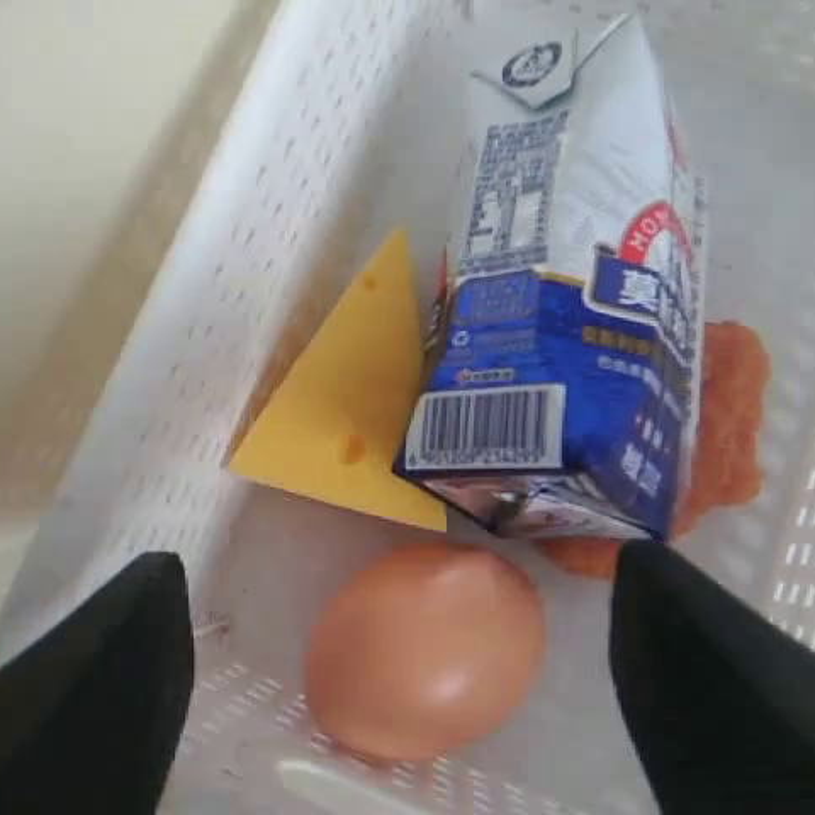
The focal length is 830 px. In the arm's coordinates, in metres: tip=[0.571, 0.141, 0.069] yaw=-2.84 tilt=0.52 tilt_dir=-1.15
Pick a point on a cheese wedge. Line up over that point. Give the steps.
Cheese wedge: at (350, 398)
Going straight down, the gripper lands at: (409, 579)
Error right in the image: about -0.014 m
Error up in the image: about 0.038 m
Image right, in the arm's axes = (cos(yaw), sin(yaw)) = (cos(-2.84), sin(-2.84)) = (-0.955, -0.297)
Image up, in the arm's axes = (-sin(yaw), cos(yaw)) = (0.297, -0.955)
Move = error right * image right + error up * image up = -0.014 * (-0.955, -0.297) + 0.038 * (0.297, -0.955) = (0.025, -0.032) m
Target = tip + move = (0.571, 0.141) + (0.025, -0.032) = (0.596, 0.109) m
Distance to move = sqrt(0.025^2 + (-0.032)^2) = 0.041 m
Lined up to begin with (within 0.02 m)? 0.041 >= 0.02, so no
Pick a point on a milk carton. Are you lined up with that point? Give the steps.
Milk carton: at (569, 289)
Going straight down, the gripper lands at: (409, 579)
Error right in the image: about 0.030 m
Error up in the image: about 0.055 m
Image right, in the arm's axes = (cos(yaw), sin(yaw)) = (cos(-2.84), sin(-2.84)) = (-0.955, -0.297)
Image up, in the arm's axes = (-sin(yaw), cos(yaw)) = (0.297, -0.955)
Move = error right * image right + error up * image up = 0.030 * (-0.955, -0.297) + 0.055 * (0.297, -0.955) = (-0.012, -0.061) m
Target = tip + move = (0.571, 0.141) + (-0.012, -0.061) = (0.559, 0.080) m
Distance to move = sqrt((-0.012)^2 + (-0.061)^2) = 0.062 m
Lined up (within 0.02 m)? 0.062 >= 0.02, so no
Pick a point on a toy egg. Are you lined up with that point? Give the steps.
Toy egg: at (427, 656)
Going straight down, the gripper lands at: (409, 579)
Error right in the image: about 0.004 m
Error up in the image: about -0.015 m
Image right, in the arm's axes = (cos(yaw), sin(yaw)) = (cos(-2.84), sin(-2.84)) = (-0.955, -0.297)
Image up, in the arm's axes = (-sin(yaw), cos(yaw)) = (0.297, -0.955)
Move = error right * image right + error up * image up = 0.004 * (-0.955, -0.297) + (-0.015) * (0.297, -0.955) = (-0.008, 0.013) m
Target = tip + move = (0.571, 0.141) + (-0.008, 0.013) = (0.563, 0.154) m
Distance to move = sqrt((-0.008)^2 + 0.013^2) = 0.015 m
Lined up (within 0.02 m)? 0.015 < 0.02, so yes
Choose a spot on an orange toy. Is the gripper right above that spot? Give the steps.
Orange toy: at (724, 427)
Going straight down, the gripper lands at: (409, 579)
Error right in the image: about 0.071 m
Error up in the image: about 0.033 m
Image right, in the arm's axes = (cos(yaw), sin(yaw)) = (cos(-2.84), sin(-2.84)) = (-0.955, -0.297)
Image up, in the arm's axes = (-sin(yaw), cos(yaw)) = (0.297, -0.955)
Move = error right * image right + error up * image up = 0.071 * (-0.955, -0.297) + 0.033 * (0.297, -0.955) = (-0.058, -0.053) m
Target = tip + move = (0.571, 0.141) + (-0.058, -0.053) = (0.513, 0.088) m
Distance to move = sqrt((-0.058)^2 + (-0.053)^2) = 0.079 m
Lined up (within 0.02 m)? 0.079 >= 0.02, so no
